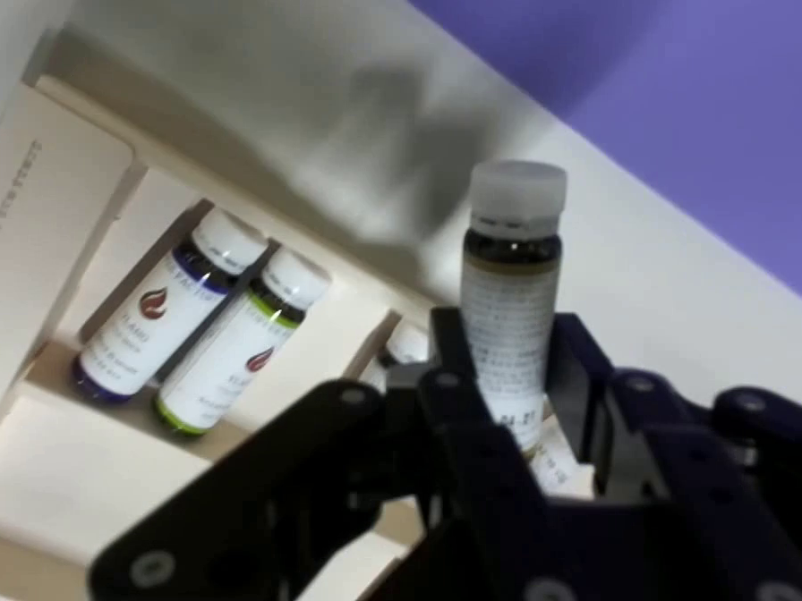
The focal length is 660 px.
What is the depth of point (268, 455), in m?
0.103
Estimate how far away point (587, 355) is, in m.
0.143
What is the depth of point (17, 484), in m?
0.253
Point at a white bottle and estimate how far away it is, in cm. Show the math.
Location: (514, 212)
Opposite edges: (461, 303), (554, 309)
Span in pixels = √((554 - 461)² + (309 - 303)²) = 93 px
Actual span ≈ 2.3 cm
Distance from the camera = focal length × actual span / span in pixels = 660 × 2.3 / 93 = 16.3 cm
